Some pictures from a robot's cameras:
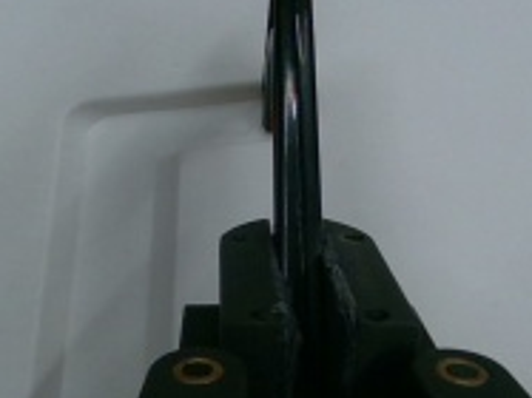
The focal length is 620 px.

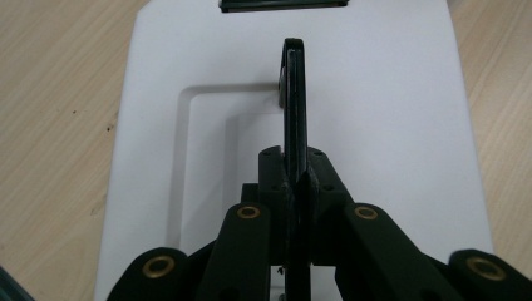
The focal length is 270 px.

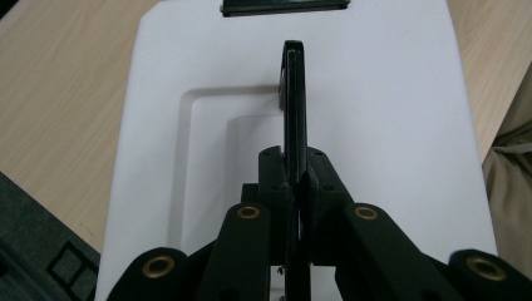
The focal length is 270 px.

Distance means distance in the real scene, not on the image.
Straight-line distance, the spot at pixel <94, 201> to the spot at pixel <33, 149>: 11 centimetres.
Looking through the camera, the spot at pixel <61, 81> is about 34 centimetres away.
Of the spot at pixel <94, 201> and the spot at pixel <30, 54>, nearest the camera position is the spot at pixel <94, 201>.
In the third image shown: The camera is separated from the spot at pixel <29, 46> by 37 centimetres.
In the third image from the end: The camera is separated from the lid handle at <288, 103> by 11 centimetres.
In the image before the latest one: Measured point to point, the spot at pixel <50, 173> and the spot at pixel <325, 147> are 21 centimetres apart.
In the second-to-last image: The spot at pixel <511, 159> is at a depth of 18 centimetres.
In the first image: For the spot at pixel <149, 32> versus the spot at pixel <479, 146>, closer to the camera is the spot at pixel <479, 146>.
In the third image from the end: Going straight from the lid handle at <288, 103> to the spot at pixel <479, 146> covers 6 centimetres.
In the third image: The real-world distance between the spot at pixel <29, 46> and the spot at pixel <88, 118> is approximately 16 centimetres.
